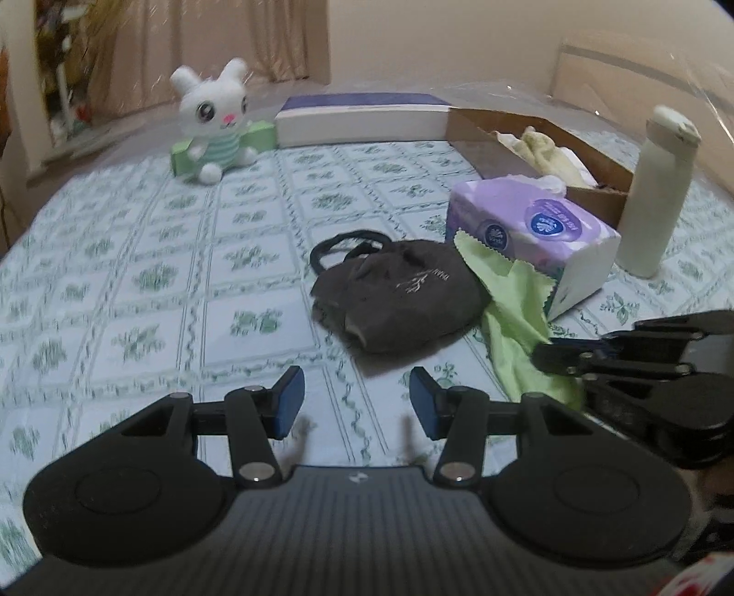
farther item, pixel (340,559) vs pixel (355,21):
Pixel (355,21).
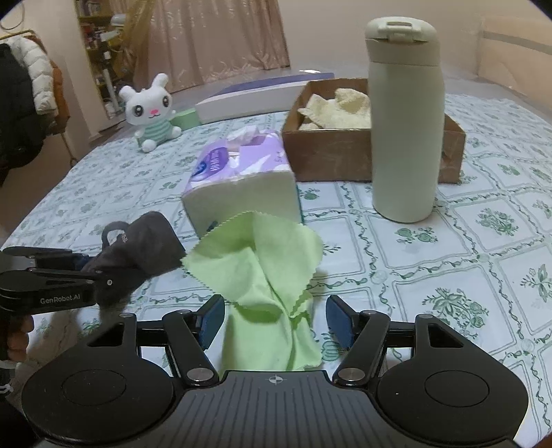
farther item, pixel (63,334) vs pixel (484,148):
Pixel (484,148).
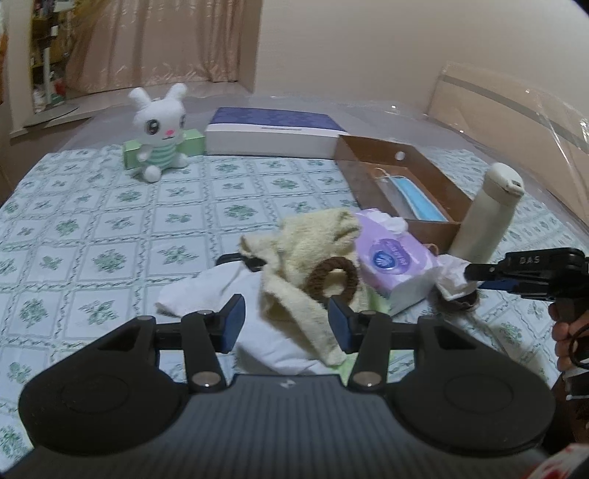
farther item, pixel (184,18) vs pixel (58,226):
Pixel (184,18).
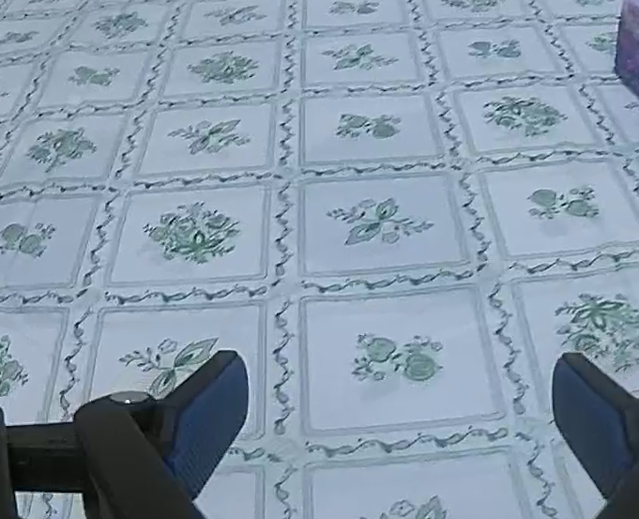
farther item, pixel (60,249) vs pixel (182,450):
Pixel (60,249).
